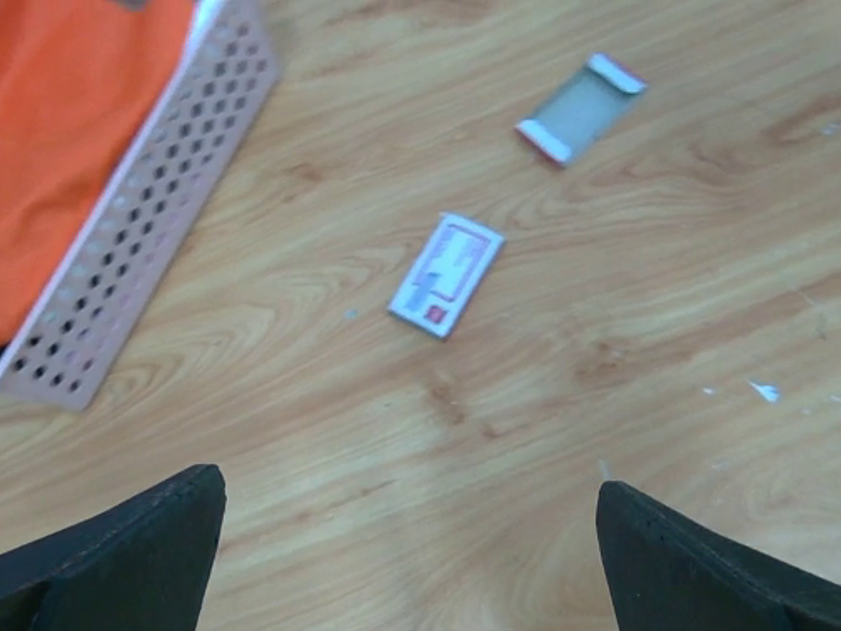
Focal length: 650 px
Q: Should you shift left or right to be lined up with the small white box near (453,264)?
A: The answer is right.
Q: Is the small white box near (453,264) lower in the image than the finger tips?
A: No.
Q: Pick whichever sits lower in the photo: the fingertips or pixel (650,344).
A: The fingertips are lower in the photo.
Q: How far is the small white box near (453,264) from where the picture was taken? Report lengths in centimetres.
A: Estimated at 37.4 cm.
